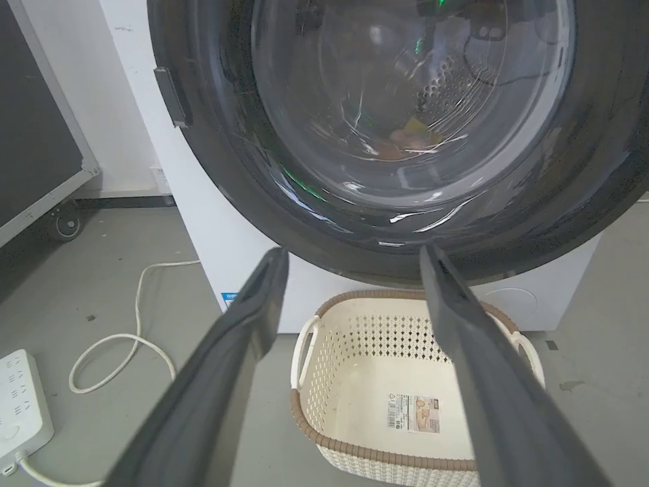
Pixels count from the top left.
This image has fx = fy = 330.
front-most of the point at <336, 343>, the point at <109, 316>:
point at <336, 343>
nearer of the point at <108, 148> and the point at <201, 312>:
point at <201, 312>
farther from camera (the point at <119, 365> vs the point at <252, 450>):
point at <119, 365>
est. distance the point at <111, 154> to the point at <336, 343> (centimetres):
100
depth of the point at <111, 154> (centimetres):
110
